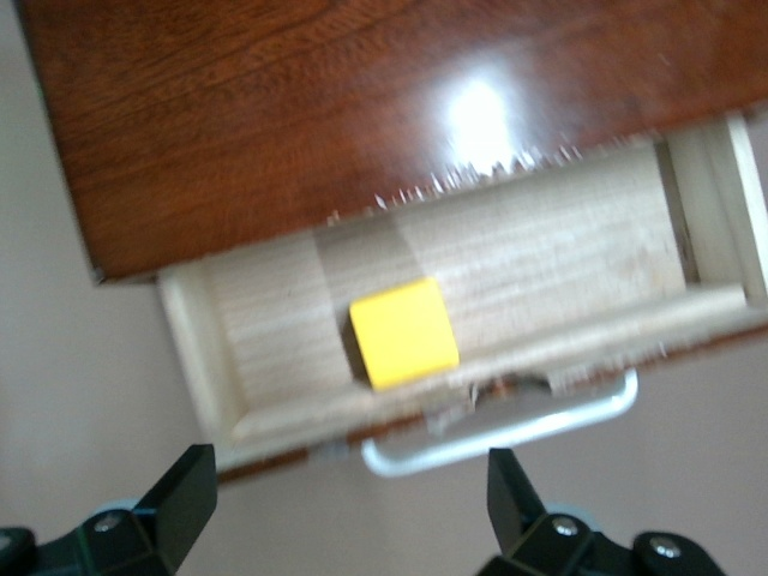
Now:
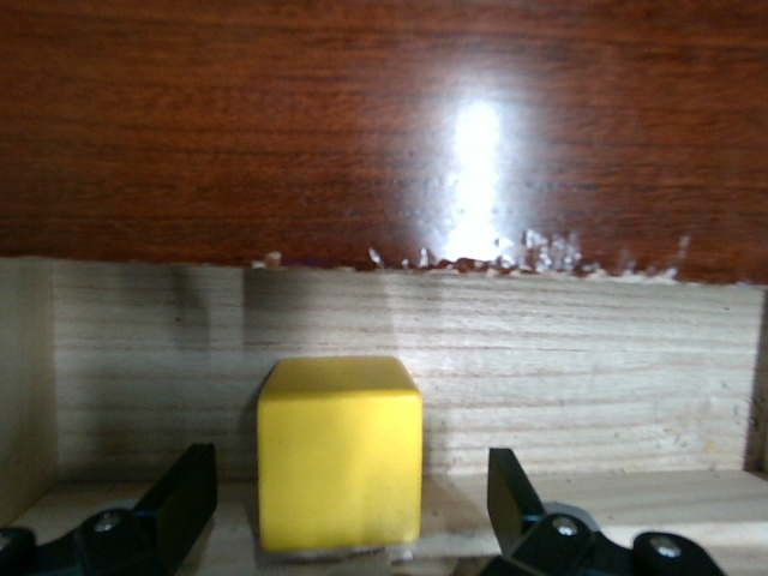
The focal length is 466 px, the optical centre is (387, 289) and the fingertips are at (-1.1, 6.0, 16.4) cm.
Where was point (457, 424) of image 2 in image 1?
[476, 309]
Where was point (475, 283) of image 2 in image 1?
[459, 215]
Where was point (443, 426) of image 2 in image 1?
[467, 313]
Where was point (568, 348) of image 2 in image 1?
[533, 240]
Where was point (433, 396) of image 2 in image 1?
[455, 295]
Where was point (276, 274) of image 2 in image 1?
[337, 249]
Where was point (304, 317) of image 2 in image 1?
[361, 270]
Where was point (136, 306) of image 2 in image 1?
[263, 292]
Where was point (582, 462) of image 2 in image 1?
[569, 314]
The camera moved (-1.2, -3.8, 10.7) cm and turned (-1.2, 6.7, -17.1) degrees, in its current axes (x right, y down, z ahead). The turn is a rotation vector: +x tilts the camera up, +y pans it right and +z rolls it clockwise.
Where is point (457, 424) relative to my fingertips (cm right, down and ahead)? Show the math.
Match in image 1: (476, 309)
Lens distortion: small
Without the rotation = (476, 309) rotated by (1.2, -6.7, 17.1) degrees = (413, 316)
Parallax in y = 316 - 424 = -108 px
Pixels from centre = 316 - 289 = 27 px
Depth = (focal length * move down - pixels from centre * move ahead) / parallax = (466 * (-3.8) - 27 * 10.7) / (-108) = (-1770.8 - 288.9) / (-108) = -2059.7 / (-108) = 19.1 cm
Right of the camera = (x - centre x) * depth / focal length = (457 - 387) * 19.1 / 466 = 2.9 cm
Down from the camera = (y - centre y) * depth / focal length = (424 - 289) * 19.1 / 466 = 5.5 cm
From the fingertips = (right, down, depth) - fingertips = (2.9, 5.5, 19.1) - (-1.1, 6.0, 16.4) = (4.0, -0.5, 2.7) cm
Would closing now pinch that exact spot? no
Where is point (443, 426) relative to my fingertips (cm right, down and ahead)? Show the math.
Match in image 1: (467, 313)
Lens distortion: small
Without the rotation = (467, 313) rotated by (1.2, -6.7, 17.1) degrees = (404, 317)
Parallax in y = 317 - 426 = -109 px
Pixels from centre = 317 - 289 = 28 px
Depth = (focal length * move down - pixels from centre * move ahead) / parallax = (466 * (-3.8) - 28 * 10.7) / (-109) = (-1770.8 - 299.6) / (-109) = -2070.4 / (-109) = 19.0 cm
Right of the camera = (x - centre x) * depth / focal length = (443 - 387) * 19.0 / 466 = 2.3 cm
Down from the camera = (y - centre y) * depth / focal length = (426 - 289) * 19.0 / 466 = 5.6 cm
From the fingertips = (right, down, depth) - fingertips = (2.3, 5.6, 19.0) - (-1.1, 6.0, 16.4) = (3.4, -0.4, 2.6) cm
Would closing now pinch that exact spot? no
